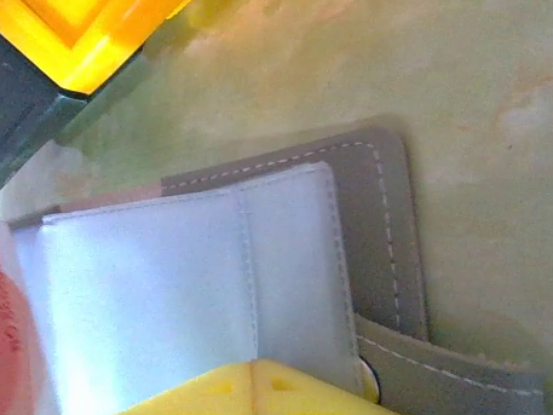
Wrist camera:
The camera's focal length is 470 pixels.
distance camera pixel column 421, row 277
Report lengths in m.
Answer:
It's roughly 0.083 metres from the lens.
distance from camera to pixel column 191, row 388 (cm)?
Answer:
7.8 centimetres, roughly.
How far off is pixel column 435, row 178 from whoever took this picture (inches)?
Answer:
The camera is 3.2 inches from pixel column 435, row 178.
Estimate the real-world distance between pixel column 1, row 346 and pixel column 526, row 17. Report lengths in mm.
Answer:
I get 116 millimetres.
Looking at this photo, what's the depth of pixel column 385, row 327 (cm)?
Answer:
Depth: 8.2 centimetres.
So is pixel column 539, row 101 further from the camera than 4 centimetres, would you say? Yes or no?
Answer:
yes
